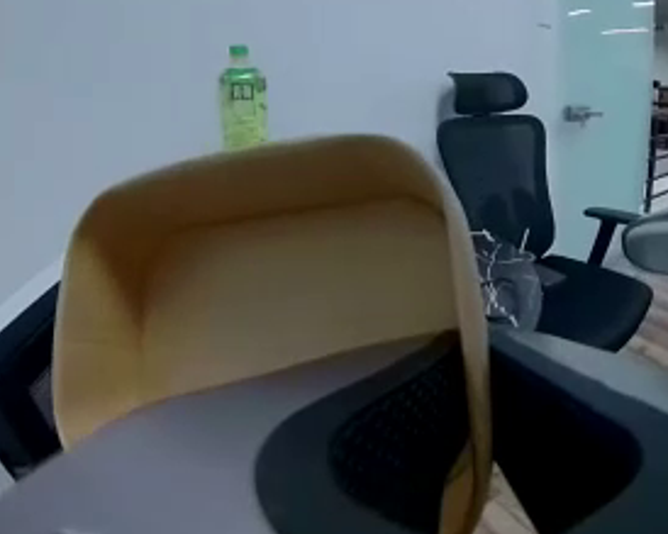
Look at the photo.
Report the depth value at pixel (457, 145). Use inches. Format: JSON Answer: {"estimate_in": 42.0}
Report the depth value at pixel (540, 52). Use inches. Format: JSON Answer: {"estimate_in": 46.1}
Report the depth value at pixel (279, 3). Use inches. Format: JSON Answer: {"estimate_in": 36.8}
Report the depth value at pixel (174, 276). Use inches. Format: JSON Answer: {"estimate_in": 7.6}
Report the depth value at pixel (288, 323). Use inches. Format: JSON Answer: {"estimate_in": 6.6}
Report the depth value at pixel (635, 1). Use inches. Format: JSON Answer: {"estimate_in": 44.1}
